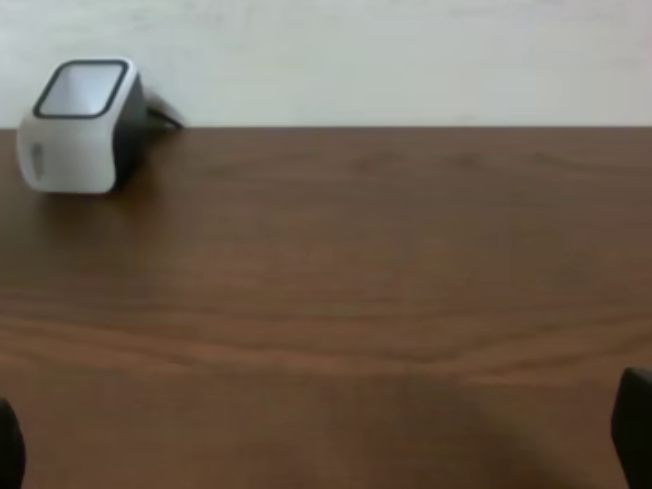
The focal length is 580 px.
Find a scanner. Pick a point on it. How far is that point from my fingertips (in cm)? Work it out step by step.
Where the fingertips would meet: at (299, 438), depth ≈ 9.5 cm
Scanner: at (83, 126), depth ≈ 47.1 cm
Ahead = object depth - fingertip depth = 47.1 - 9.5 = 37.6 cm
Right of the fingertips ≈ -17.7 cm
Down from the fingertips ≈ -11.5 cm
Distance = √(ahead² + right² + down²) = √(37.6² + (-17.7)² + (-11.5)²) = 43.1 cm
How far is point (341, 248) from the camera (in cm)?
41.8
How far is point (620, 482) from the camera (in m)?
0.255
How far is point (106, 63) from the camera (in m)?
0.525
